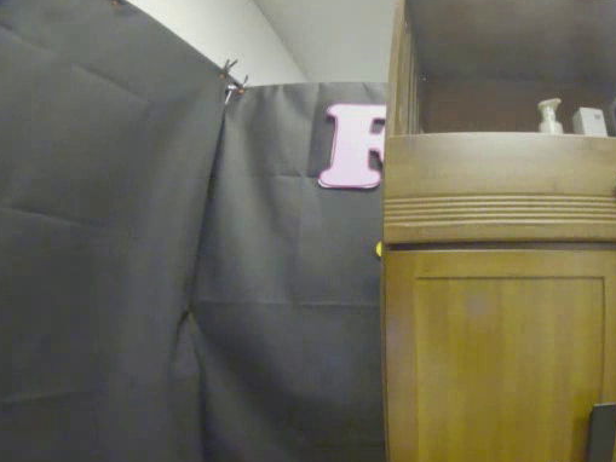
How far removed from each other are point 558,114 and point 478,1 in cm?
34.8

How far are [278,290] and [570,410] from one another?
80.0cm

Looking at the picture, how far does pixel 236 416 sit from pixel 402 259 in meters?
0.789

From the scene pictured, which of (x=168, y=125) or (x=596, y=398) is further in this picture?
(x=168, y=125)

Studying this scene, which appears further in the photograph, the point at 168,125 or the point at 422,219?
the point at 168,125

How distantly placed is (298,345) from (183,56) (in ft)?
3.604

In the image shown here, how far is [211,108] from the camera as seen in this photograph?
1.241 metres

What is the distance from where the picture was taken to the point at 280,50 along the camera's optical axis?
7.202 ft

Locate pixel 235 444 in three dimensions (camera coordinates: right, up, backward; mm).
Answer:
(-244, -627, -900)

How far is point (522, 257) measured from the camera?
37.0 cm

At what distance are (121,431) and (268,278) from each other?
0.587 m

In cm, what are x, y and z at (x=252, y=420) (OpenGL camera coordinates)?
(-18.3, -55.1, -92.1)

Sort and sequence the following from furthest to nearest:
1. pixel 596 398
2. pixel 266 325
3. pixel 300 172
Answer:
pixel 300 172, pixel 266 325, pixel 596 398

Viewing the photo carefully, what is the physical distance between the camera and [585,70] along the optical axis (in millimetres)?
654

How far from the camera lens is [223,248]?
1.086 metres

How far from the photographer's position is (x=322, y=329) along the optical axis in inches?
38.06

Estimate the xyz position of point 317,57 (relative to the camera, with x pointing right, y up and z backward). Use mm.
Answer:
(-31, 1319, -2382)

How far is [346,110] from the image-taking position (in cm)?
118.7

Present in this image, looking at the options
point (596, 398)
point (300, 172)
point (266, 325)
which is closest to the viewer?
point (596, 398)

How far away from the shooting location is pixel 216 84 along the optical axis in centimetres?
128.2

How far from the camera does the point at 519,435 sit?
1.066 ft

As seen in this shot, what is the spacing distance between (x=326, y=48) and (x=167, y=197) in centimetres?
181.0
